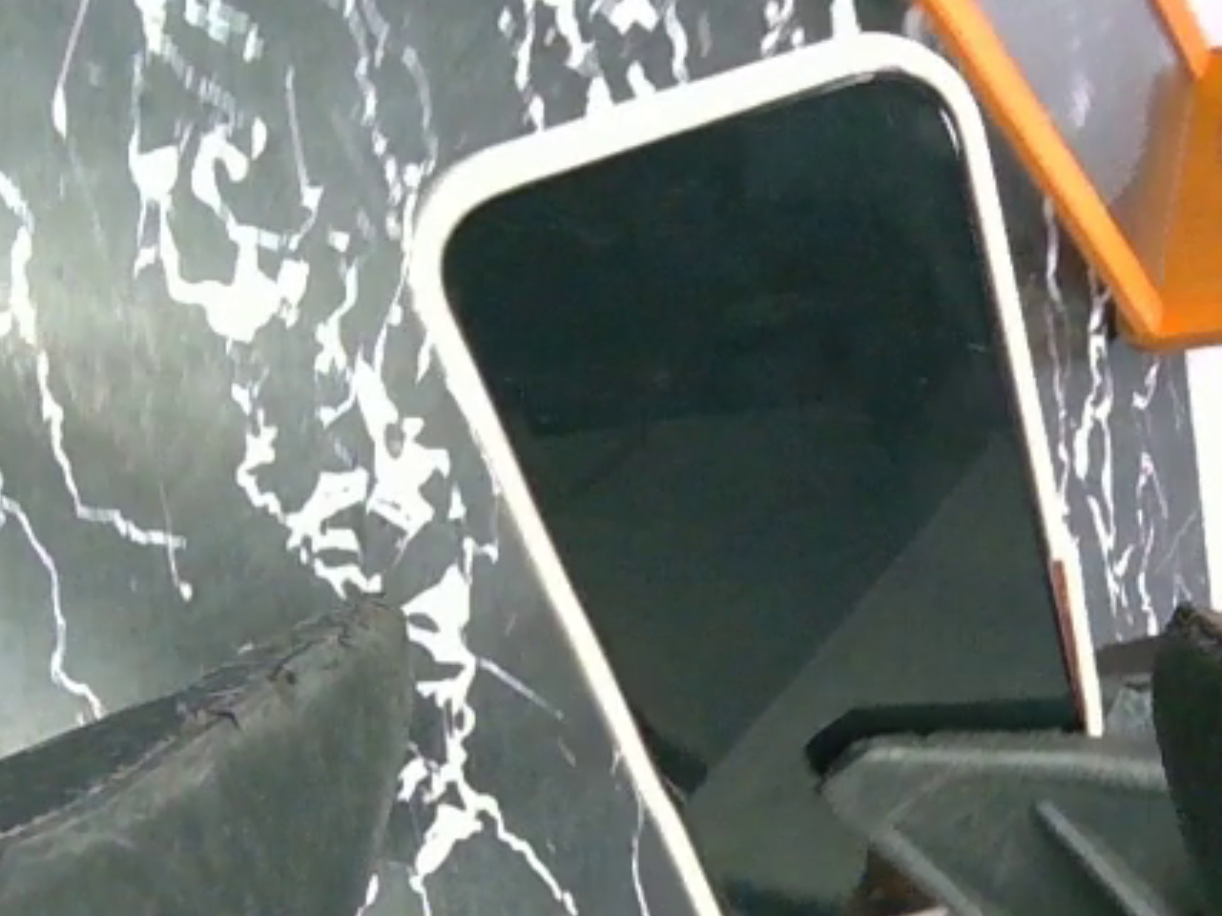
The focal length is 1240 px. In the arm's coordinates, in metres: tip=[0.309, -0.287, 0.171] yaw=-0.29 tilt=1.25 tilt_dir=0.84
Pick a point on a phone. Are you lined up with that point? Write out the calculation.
Phone: at (716, 281)
Spot straight below the gripper: (172, 644)
Error right in the image ≈ -0.004 m
Error up in the image ≈ 0.044 m
Image right, in the arm's axes = (cos(yaw), sin(yaw)) = (cos(-0.29), sin(-0.29)) = (0.958, -0.286)
Image up, in the arm's axes = (-sin(yaw), cos(yaw)) = (0.286, 0.958)
Move = error right × image right + error up × image up = -0.004 × (0.958, -0.286) + 0.044 × (0.286, 0.958) = (0.009, 0.043) m
Target = tip + move = (0.309, -0.287) + (0.009, 0.043) = (0.318, -0.244) m
Length of the move = √(0.009² + 0.043²) = 0.044 m
Lined up (within 0.02 m)? 0.044 ≥ 0.02, so no
